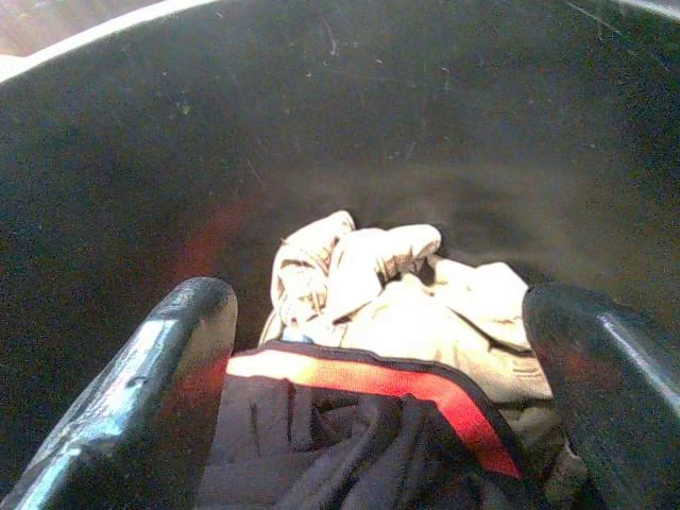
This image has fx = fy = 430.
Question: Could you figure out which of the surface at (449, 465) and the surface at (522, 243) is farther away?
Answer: surface at (522, 243)

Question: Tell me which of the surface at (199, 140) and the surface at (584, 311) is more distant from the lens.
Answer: surface at (199, 140)

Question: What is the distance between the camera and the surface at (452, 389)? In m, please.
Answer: 0.217

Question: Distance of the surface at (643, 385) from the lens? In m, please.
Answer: 0.065

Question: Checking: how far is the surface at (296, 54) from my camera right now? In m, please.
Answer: 0.200

